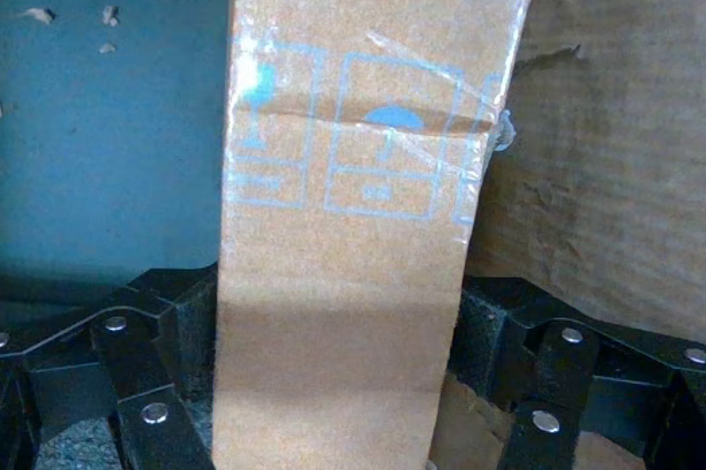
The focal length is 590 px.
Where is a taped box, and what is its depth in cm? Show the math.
Position in the image: (359, 241)
Endpoints: (223, 197), (474, 207)
Span in the image = √((474 - 223)² + (207 - 197)²) = 251 px
Physical span ≈ 5.3 cm
Depth = focal length × physical span / span in the image = 590 × 5.3 / 251 = 12.5 cm
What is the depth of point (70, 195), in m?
0.32
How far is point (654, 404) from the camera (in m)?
0.10
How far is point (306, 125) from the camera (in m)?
0.12
